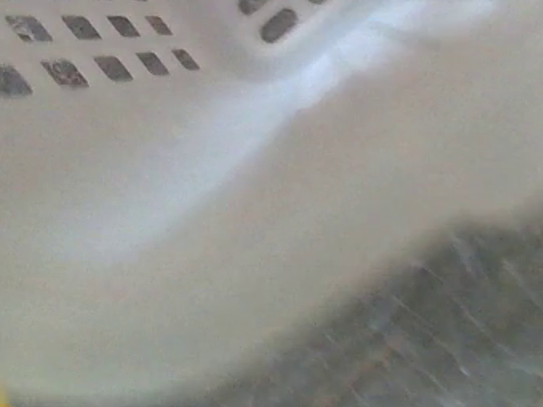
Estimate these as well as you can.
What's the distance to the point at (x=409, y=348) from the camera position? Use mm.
169 millimetres.
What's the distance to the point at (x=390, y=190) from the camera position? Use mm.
161 millimetres.
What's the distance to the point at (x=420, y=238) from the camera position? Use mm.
165 millimetres.
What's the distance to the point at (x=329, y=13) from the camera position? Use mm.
159 millimetres.
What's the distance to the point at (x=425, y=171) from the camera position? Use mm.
159 millimetres.
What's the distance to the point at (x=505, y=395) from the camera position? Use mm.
166 millimetres.
